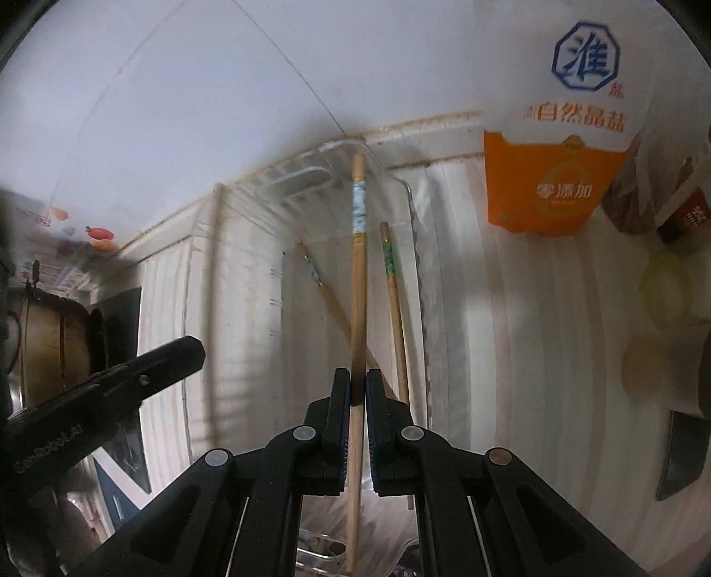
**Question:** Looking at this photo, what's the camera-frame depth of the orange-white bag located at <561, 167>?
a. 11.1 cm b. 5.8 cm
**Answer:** a.

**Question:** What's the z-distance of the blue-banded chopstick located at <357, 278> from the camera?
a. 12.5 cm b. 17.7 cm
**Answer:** a.

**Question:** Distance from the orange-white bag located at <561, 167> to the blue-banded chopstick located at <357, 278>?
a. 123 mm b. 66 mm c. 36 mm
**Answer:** a.

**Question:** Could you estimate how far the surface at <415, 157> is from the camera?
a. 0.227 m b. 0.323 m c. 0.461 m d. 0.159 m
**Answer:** a.

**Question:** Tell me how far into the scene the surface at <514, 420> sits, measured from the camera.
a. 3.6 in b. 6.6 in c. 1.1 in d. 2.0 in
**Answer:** b.

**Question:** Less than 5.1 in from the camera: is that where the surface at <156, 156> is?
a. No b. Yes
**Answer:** a.

